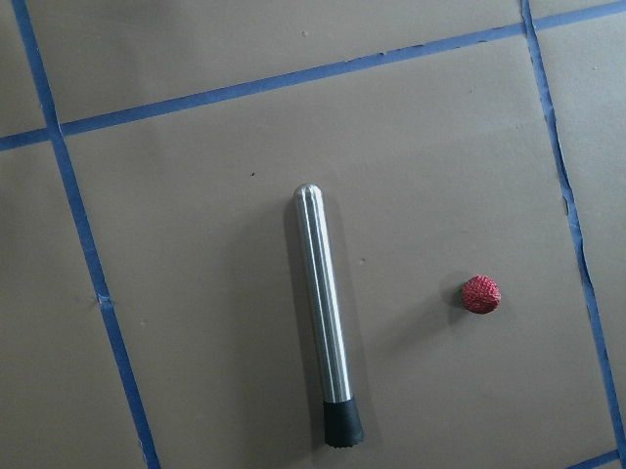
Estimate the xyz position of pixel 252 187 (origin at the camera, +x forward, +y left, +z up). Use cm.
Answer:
(36.7, 4.9, 4.0)

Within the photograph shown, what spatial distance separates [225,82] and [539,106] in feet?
0.890

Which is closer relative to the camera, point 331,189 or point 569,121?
point 331,189

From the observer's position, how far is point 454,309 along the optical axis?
1.290 ft

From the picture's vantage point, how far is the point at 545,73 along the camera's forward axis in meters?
0.400

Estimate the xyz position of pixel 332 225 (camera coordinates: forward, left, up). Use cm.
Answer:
(37.7, -1.5, 1.0)

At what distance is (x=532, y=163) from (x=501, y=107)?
0.185 feet

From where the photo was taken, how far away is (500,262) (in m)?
0.398

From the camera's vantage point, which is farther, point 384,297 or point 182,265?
point 384,297

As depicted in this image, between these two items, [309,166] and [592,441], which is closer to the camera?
[309,166]

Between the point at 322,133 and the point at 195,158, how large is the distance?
0.104m

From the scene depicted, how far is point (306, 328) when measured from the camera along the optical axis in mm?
376

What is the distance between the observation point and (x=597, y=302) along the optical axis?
411 mm

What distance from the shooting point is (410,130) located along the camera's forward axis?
0.384 meters

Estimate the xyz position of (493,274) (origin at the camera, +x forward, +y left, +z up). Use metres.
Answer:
(0.397, -0.157, -0.032)

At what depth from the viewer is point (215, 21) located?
36.0 centimetres

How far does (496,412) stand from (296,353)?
186 millimetres

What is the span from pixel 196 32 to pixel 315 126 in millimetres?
119

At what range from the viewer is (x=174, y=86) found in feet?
1.171

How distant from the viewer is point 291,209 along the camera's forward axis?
0.372 m

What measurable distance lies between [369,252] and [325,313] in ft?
0.212
